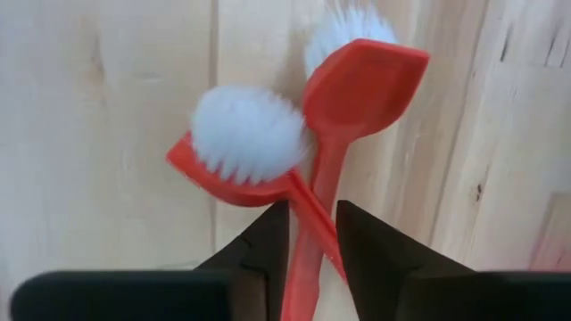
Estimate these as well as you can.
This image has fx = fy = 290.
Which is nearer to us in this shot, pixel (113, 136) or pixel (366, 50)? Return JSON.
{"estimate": "pixel (366, 50)"}
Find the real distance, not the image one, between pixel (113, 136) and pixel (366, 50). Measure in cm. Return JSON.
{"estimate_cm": 10.7}
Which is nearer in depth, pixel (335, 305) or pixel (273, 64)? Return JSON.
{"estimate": "pixel (273, 64)"}
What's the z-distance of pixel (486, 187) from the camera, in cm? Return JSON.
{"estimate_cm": 16.0}
